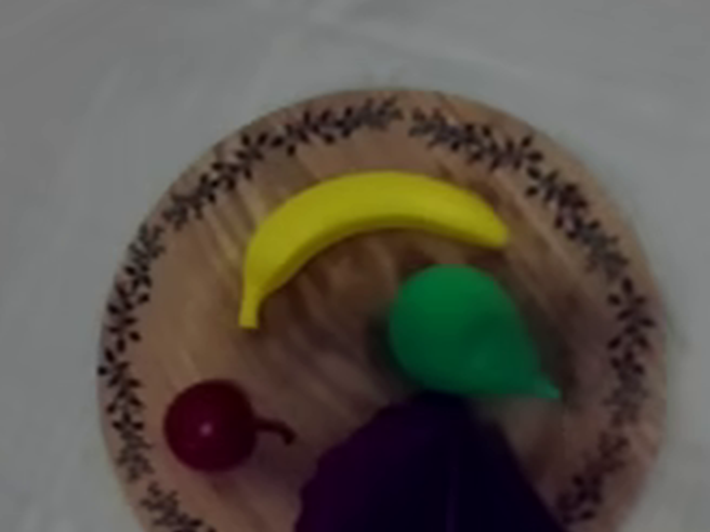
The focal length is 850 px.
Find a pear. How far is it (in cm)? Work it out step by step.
Location: (457, 329)
Endpoints: (388, 331), (529, 331)
Size in pixels = 529 − 388 = 141 px
Actual size ≈ 6.5 cm
Distance = focal length × actual size / size in pixels = 850 × 6.5 / 141 = 39.2 cm
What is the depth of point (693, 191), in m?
0.430
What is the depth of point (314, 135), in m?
0.453
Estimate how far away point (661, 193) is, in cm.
43.1
